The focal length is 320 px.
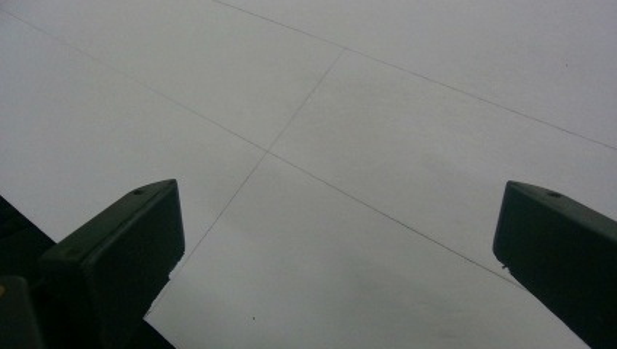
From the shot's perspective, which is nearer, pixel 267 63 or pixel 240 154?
pixel 240 154

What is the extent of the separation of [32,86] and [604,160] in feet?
1.23

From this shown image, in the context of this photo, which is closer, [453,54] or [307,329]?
[307,329]

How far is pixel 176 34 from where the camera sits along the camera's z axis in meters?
0.24

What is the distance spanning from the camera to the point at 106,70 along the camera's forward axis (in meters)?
0.24

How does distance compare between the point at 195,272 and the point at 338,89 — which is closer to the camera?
the point at 195,272

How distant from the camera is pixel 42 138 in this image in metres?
0.22

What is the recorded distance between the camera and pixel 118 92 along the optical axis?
22.5cm

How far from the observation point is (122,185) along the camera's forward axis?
193 millimetres

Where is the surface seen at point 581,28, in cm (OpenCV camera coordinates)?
(17.6, -9.4, 20.3)

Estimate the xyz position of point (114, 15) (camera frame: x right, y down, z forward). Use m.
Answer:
(-0.161, -0.132, 0.261)

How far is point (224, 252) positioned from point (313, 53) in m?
0.14

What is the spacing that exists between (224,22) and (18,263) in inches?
8.16

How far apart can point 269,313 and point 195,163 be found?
0.10 m

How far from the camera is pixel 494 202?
6.44 inches

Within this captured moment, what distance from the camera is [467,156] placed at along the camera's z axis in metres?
0.18

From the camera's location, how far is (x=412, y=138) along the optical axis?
184 millimetres

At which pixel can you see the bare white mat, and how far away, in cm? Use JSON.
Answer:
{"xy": [349, 108], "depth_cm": 19.8}
